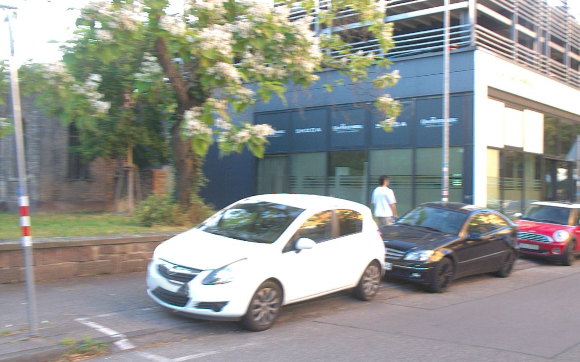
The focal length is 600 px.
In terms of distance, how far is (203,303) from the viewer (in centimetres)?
691

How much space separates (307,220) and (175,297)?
2.02 m

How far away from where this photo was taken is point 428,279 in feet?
33.1

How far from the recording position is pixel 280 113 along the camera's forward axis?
76.4 feet

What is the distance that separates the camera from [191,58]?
6.63 metres

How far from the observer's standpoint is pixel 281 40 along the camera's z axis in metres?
8.17

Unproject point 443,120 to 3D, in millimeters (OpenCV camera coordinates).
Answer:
(4934, -1840, 19188)

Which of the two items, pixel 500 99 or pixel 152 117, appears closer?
pixel 500 99

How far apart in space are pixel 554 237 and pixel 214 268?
10.4 meters

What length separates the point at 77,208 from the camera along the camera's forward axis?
25349 millimetres

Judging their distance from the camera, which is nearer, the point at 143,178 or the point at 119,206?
the point at 119,206

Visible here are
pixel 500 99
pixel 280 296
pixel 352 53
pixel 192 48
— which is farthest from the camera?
pixel 500 99

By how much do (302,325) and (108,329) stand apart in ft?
7.89

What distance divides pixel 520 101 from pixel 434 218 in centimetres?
1125

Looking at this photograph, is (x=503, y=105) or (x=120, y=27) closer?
(x=120, y=27)

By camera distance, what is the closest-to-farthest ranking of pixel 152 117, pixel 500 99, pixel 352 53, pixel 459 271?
1. pixel 459 271
2. pixel 352 53
3. pixel 500 99
4. pixel 152 117

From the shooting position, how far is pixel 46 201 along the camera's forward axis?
2417cm

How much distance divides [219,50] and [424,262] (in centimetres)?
530

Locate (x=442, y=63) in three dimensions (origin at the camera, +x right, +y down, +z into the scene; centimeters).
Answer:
(490, -362, 1923)

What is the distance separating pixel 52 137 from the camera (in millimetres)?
24408

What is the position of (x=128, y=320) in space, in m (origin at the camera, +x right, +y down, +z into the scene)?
(-1.90, 1.57, 7.06)

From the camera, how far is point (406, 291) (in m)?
10.1

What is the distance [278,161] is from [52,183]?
9487 millimetres
